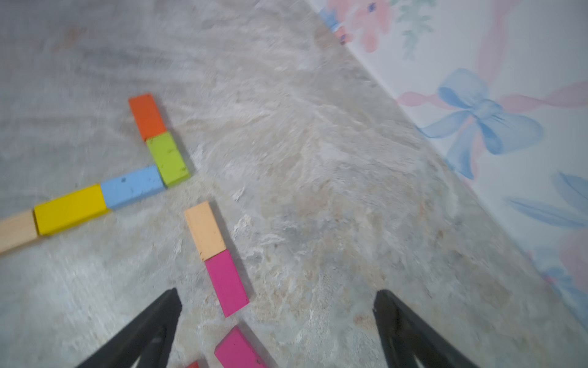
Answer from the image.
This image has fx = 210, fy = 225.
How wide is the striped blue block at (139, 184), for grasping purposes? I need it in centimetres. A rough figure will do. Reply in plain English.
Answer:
About 3 centimetres across.
